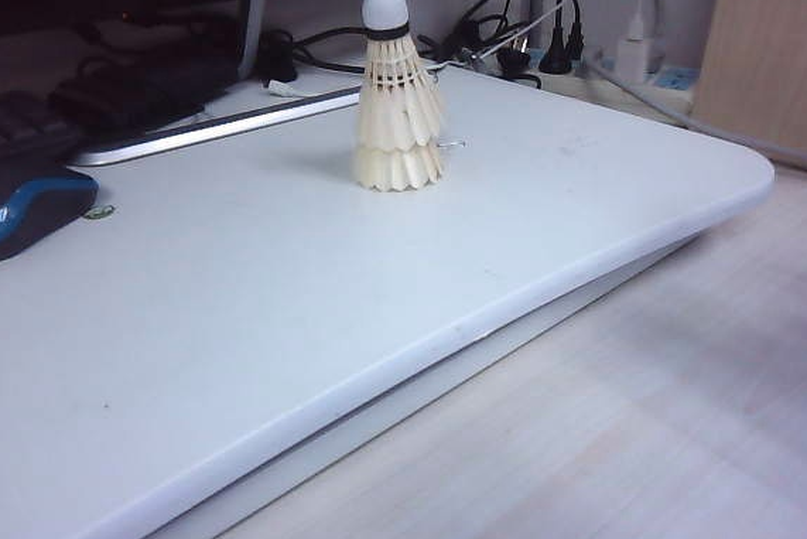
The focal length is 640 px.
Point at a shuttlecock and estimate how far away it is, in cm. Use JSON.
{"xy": [399, 122], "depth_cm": 39.2}
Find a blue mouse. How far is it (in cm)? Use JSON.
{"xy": [19, 200], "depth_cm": 34.2}
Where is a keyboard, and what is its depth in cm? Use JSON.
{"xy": [7, 125], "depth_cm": 43.5}
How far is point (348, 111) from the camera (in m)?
0.54
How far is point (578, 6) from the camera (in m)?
0.81
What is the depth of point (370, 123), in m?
0.40
